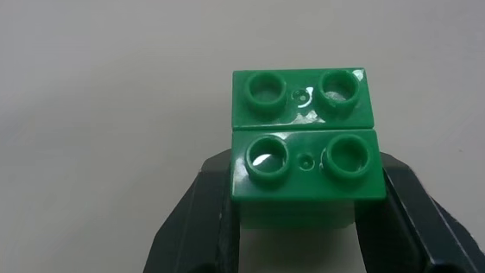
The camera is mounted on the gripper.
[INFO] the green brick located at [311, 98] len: 1.3 inches
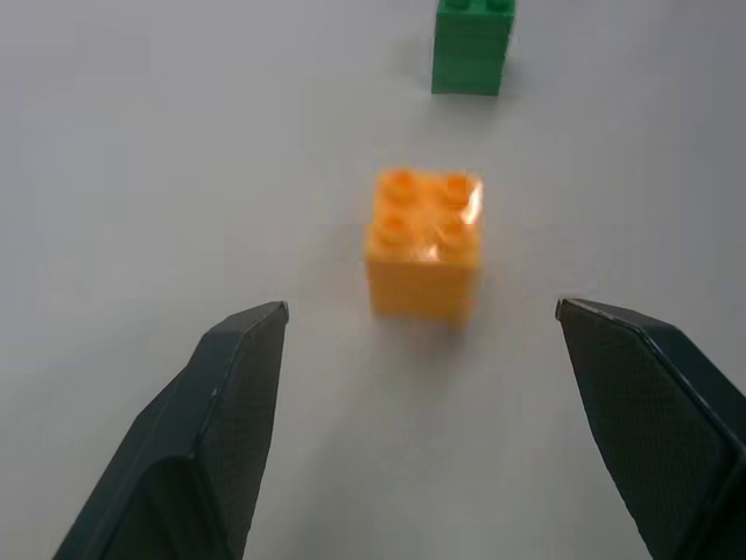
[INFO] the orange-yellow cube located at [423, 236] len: 1.7 inches
